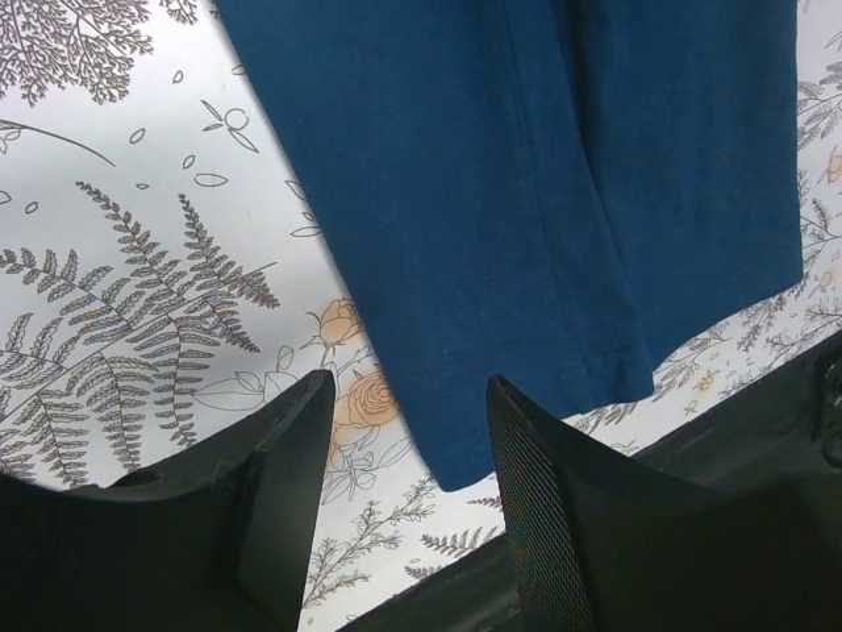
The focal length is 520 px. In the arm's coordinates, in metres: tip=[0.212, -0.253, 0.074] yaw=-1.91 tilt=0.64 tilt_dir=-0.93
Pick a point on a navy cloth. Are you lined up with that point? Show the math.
Navy cloth: pixel (547, 183)
Going straight down, the gripper lands at: (350, 318)
Offset right in the image ≈ 0.081 m
Offset up in the image ≈ 0.049 m
Image right, in the arm's axes = (cos(yaw), sin(yaw)) = (cos(-1.91), sin(-1.91)) = (-0.333, -0.943)
Image up, in the arm's axes = (-sin(yaw), cos(yaw)) = (0.943, -0.333)
Move = offset right × image right + offset up × image up = 0.081 × (-0.333, -0.943) + 0.049 × (0.943, -0.333) = (0.019, -0.093) m
Goal = tip + move = (0.212, -0.253) + (0.019, -0.093) = (0.231, -0.346) m
Length of the move = √(0.019² + (-0.093)²) = 0.095 m
Lined up (within 0.02 m)? 0.095 ≥ 0.02, so no
